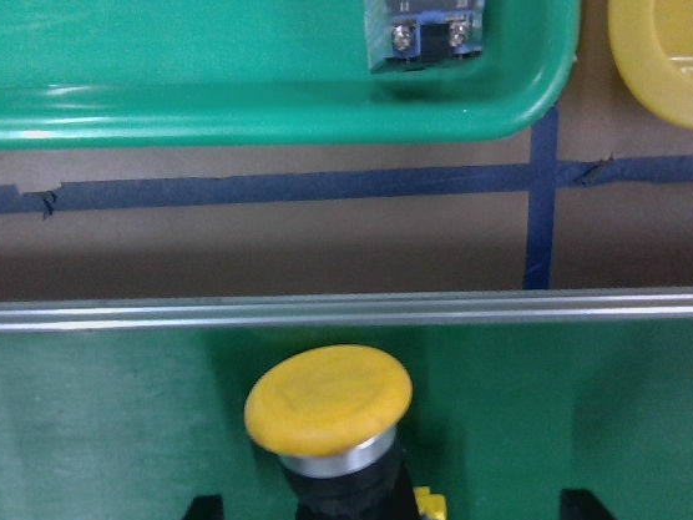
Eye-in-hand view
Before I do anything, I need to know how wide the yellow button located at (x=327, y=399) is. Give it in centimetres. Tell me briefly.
The width of the yellow button located at (x=327, y=399) is 4.1 cm.
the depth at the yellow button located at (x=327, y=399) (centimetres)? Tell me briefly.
The camera is separated from the yellow button located at (x=327, y=399) by 14.0 cm.
